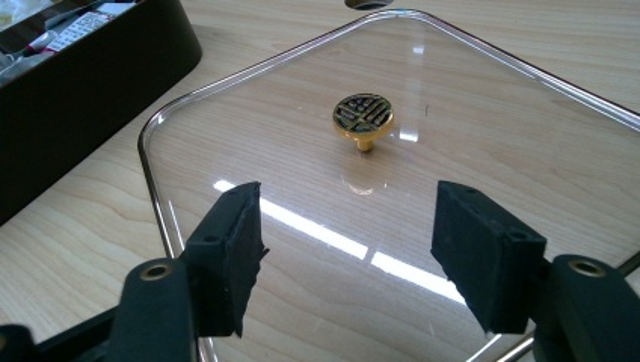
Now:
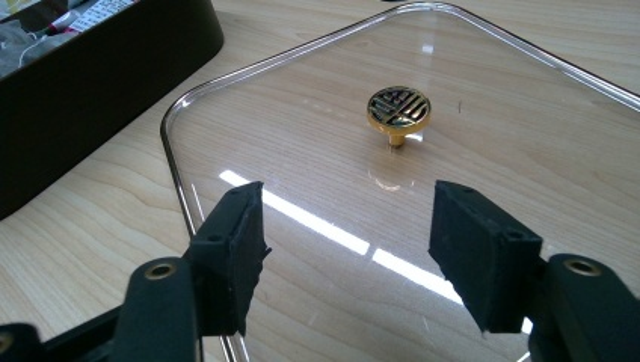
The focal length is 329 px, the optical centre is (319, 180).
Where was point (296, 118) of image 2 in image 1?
[270, 127]
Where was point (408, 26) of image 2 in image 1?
[379, 33]
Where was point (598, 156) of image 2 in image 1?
[556, 153]
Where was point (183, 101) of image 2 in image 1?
[160, 115]
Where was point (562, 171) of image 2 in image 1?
[522, 169]
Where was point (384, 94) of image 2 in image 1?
[349, 101]
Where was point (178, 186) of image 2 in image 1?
[154, 198]
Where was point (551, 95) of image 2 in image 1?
[513, 96]
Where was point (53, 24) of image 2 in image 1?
[31, 45]
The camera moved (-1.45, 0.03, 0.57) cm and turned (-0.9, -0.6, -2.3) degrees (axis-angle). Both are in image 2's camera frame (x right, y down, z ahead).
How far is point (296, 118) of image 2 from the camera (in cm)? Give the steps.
In image 1: (270, 127)
Lens distortion: small
With the camera's turn undone = (270, 127) rotated by (0.9, 0.6, 2.3) degrees = (276, 120)
Disparity in x = 276 - 296 = -20 px
Pixels from centre = 276 - 319 = -43 px
Depth = (focal length × move right - pixels from centre × move ahead) / disparity = (329 × (-1.45) - (-43) × 0.57) / (-20) = (-477.05 - (-24.51)) / (-20) = -452.54 / (-20) = 22.6 cm
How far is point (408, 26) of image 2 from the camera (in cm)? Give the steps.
In image 1: (379, 33)
Lens distortion: small
With the camera's turn undone = (379, 33) rotated by (0.9, 0.6, 2.3) degrees = (389, 29)
Disparity in x = 389 - 408 = -19 px
Pixels from centre = 389 - 319 = 70 px
Depth = (focal length × move right - pixels from centre × move ahead) / disparity = (329 × (-1.45) - 70 × 0.57) / (-19) = (-477.05 - 39.9) / (-19) = -516.95 / (-19) = 27.2 cm
